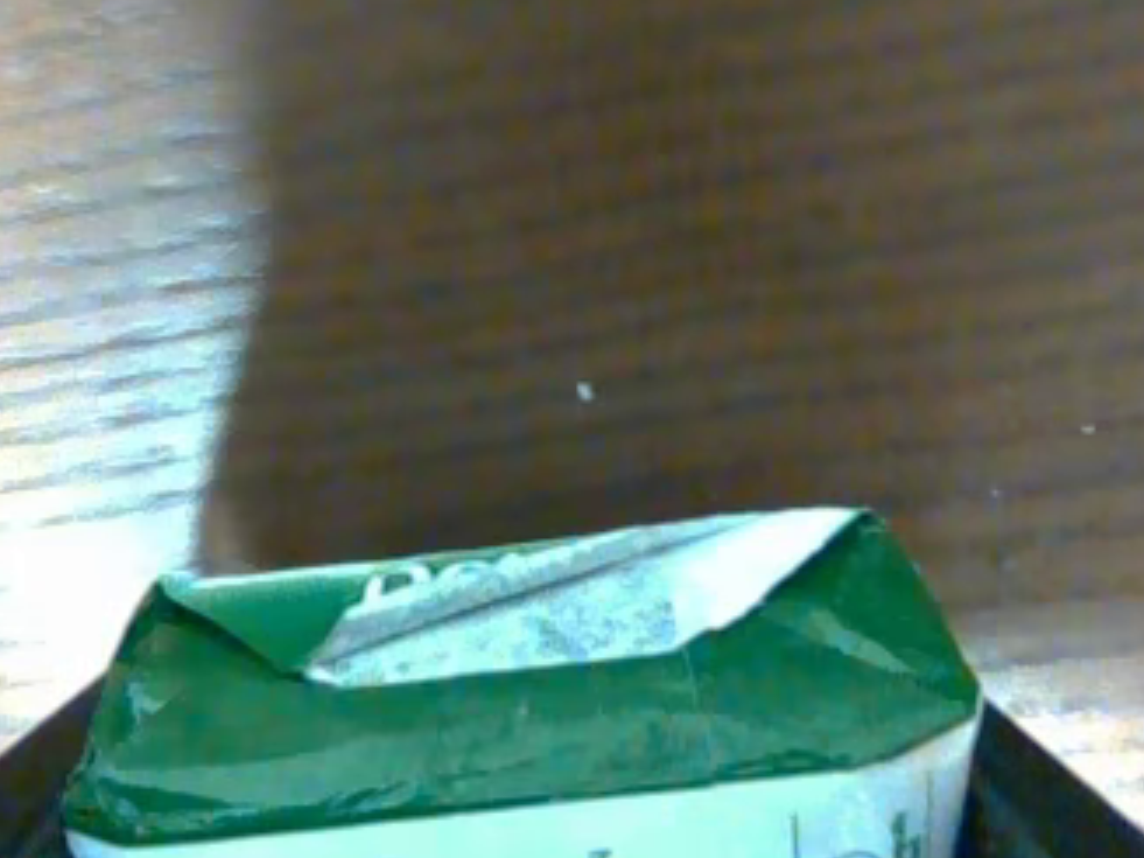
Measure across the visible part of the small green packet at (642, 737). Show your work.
Actual span ~ 5.4 cm
Edge pixels: (89, 737), (974, 737)
Span in pixels = 974 - 89 = 885 px
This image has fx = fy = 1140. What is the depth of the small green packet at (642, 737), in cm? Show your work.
Distance = focal length * actual span / span in pixels = 1140 * 5.4 / 885 = 7.0 cm
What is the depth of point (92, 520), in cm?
10.3
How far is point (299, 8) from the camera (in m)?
0.085
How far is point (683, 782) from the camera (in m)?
0.064
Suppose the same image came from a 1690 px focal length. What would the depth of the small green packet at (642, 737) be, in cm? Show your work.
Distance = focal length * actual span / span in pixels = 1690 * 5.4 / 885 = 10.3 cm
